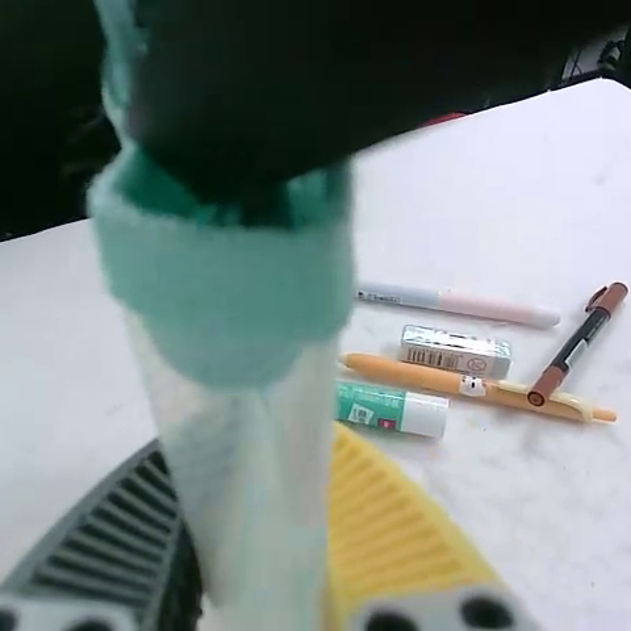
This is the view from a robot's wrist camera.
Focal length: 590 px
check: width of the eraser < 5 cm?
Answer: yep
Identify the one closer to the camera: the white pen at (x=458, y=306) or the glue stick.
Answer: the glue stick
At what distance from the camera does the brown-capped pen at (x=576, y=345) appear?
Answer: about 32.8 cm
